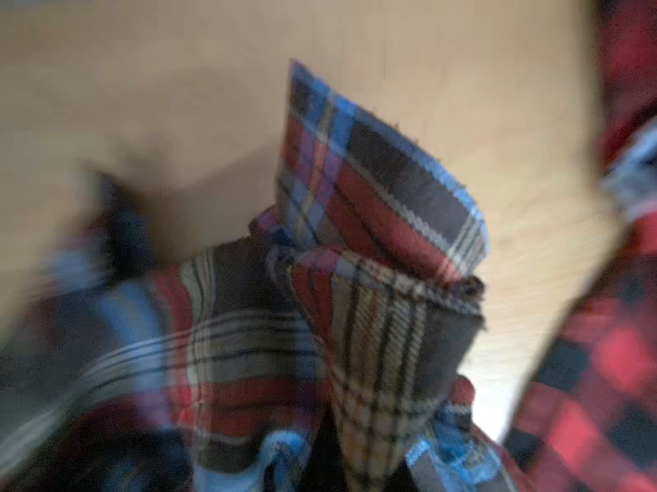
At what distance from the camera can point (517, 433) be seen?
203mm

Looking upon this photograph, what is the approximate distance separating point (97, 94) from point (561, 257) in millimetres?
381

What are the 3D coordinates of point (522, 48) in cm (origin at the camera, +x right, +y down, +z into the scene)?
(15.9, -15.1, 21.5)

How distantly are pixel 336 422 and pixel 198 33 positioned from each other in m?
0.267

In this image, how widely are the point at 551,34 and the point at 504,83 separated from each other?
0.186ft

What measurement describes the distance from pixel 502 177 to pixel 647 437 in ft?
0.718

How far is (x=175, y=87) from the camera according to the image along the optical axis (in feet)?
0.716

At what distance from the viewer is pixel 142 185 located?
0.712ft

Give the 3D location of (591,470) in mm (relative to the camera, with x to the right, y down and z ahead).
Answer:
(202, 161, 199)

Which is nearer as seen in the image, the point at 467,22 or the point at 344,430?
the point at 344,430

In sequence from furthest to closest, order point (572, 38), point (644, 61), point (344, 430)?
point (572, 38), point (644, 61), point (344, 430)

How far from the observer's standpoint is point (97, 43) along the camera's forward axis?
22.0cm

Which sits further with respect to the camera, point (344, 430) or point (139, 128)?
point (139, 128)

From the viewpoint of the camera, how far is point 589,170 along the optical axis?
21.2 cm

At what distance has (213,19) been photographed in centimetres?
21.9

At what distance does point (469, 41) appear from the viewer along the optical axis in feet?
0.707

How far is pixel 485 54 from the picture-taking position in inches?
8.46

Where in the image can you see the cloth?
(373, 213)
